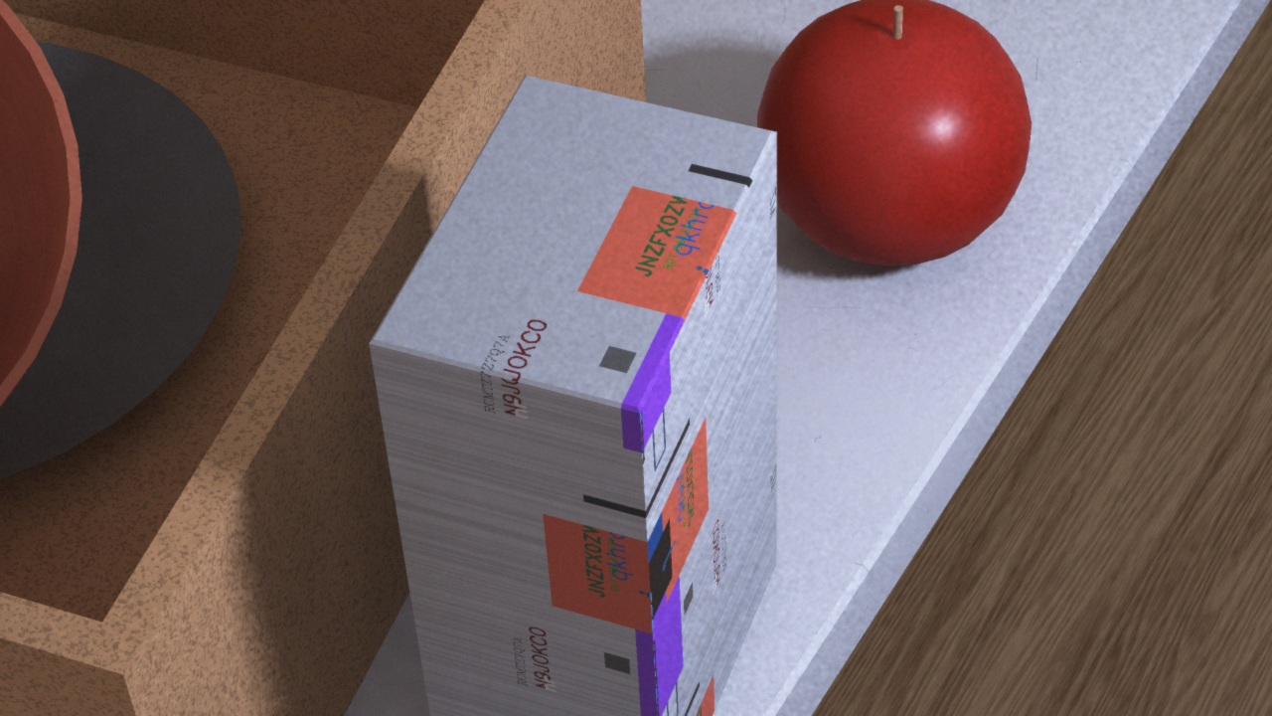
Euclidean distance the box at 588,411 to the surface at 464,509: 5.5 centimetres.
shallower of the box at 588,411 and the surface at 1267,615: The box at 588,411.
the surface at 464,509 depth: 61.3 centimetres.
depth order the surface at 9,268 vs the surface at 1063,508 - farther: The surface at 1063,508.
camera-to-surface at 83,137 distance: 84.0 centimetres.
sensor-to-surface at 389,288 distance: 66.7 centimetres.
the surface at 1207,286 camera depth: 208.0 centimetres.
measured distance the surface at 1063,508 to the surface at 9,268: 130.4 centimetres.
